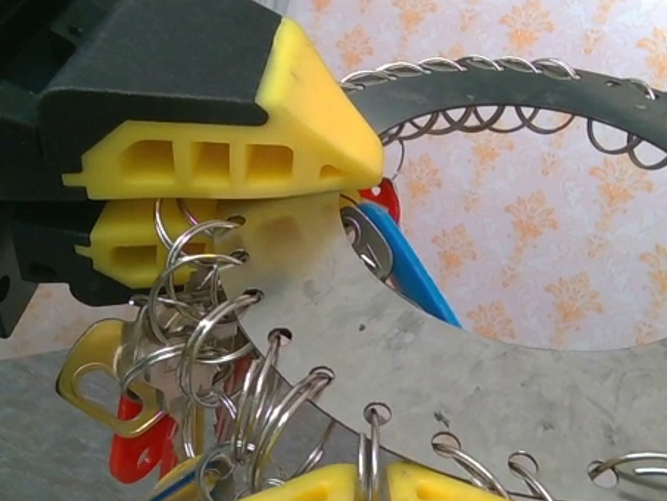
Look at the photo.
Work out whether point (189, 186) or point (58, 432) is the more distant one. Farther: point (58, 432)
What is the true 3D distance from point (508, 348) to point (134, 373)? 2.8 inches or so.
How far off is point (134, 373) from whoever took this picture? Roughly 4.4 inches from the viewpoint.
